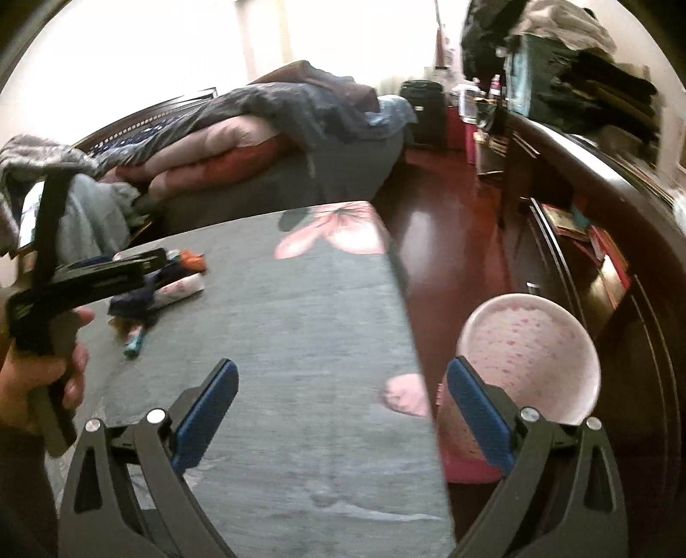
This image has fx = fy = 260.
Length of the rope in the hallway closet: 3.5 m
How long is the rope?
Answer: The rope is 3.5 m long.
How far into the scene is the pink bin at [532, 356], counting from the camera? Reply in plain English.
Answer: Somewhere near 37 cm.
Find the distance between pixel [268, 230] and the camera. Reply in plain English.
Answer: Its depth is about 38 cm.
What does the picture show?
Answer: A cluttered bedroom seen from above a cloth-covered table, with a bed behind it, dark wooden furniture on the right, and a hand holding a black device on the left.
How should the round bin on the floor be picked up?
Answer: Grip it by its rim and lift it straight up, keeping it level.
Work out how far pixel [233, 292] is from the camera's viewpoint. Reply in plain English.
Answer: Roughly 28 cm from the viewpoint.
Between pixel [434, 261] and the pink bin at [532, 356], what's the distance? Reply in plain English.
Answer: It comes to 80 cm.
